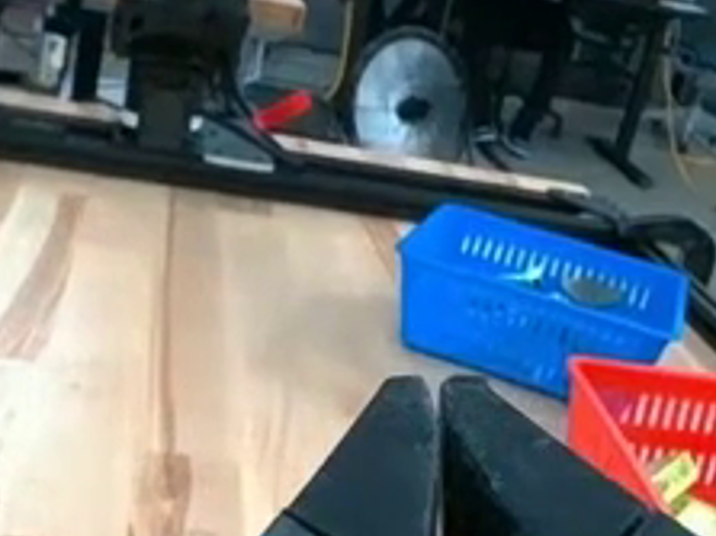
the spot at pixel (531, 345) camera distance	55.0 centimetres
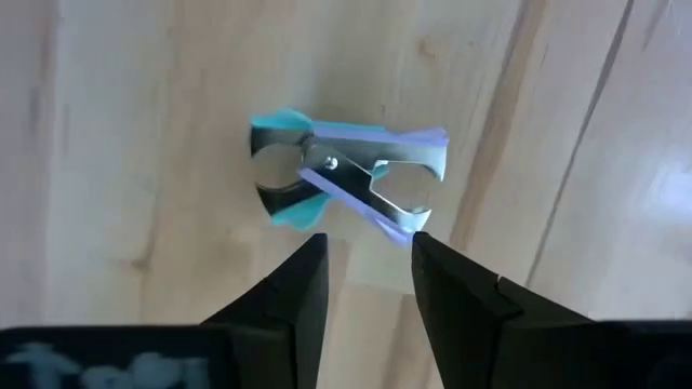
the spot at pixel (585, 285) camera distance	17.4 centimetres
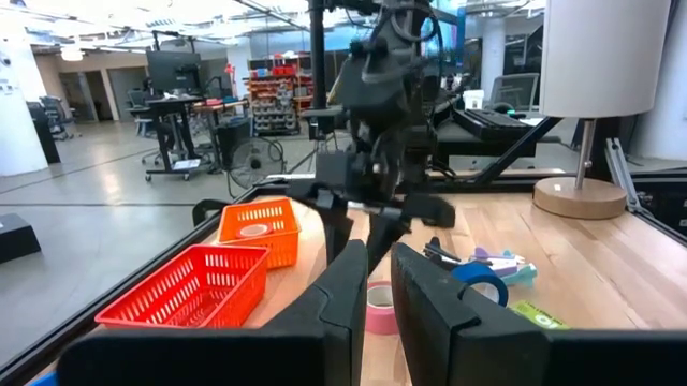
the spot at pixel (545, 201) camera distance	69.0 centimetres
